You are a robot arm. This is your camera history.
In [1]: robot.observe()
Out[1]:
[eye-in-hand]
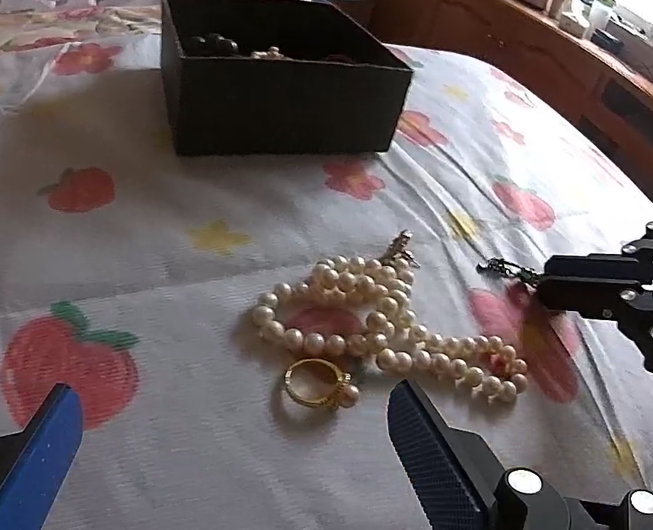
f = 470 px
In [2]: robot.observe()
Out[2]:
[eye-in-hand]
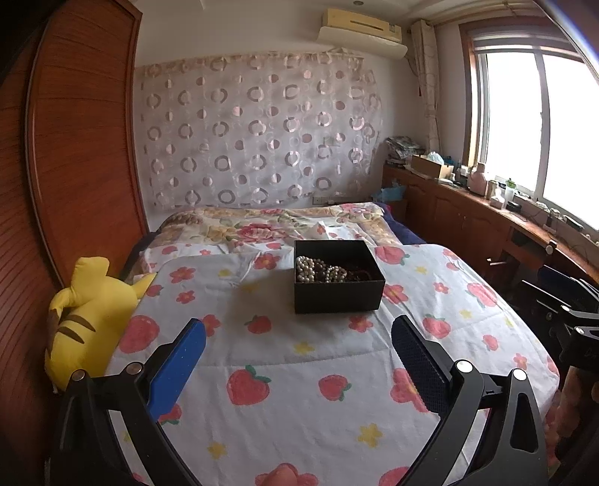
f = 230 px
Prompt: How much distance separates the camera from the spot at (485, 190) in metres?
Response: 1.243

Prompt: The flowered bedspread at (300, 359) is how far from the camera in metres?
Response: 0.259

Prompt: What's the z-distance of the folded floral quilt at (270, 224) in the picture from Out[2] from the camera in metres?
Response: 1.298

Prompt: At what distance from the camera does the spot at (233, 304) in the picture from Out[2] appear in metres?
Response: 0.343

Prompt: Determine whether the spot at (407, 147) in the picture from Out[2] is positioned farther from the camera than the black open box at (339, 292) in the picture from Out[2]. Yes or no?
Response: yes

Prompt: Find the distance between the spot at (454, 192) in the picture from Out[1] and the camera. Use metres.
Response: 0.273

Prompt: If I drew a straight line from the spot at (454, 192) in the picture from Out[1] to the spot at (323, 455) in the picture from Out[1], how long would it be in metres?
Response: 0.184

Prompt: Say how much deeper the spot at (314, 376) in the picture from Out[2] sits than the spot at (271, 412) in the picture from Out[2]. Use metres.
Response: 0.041

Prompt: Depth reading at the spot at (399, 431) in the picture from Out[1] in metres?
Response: 0.110

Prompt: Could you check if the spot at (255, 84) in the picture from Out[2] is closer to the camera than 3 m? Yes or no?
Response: yes

